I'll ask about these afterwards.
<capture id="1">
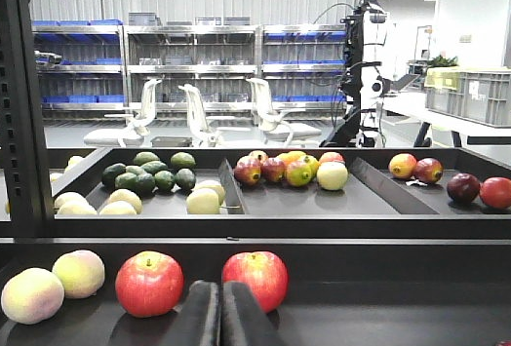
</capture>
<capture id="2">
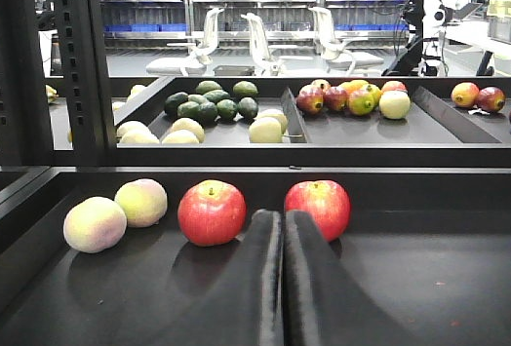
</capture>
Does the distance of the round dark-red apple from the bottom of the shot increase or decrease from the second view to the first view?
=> Decrease.
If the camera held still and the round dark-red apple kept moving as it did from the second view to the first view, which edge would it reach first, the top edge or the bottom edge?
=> The bottom edge.
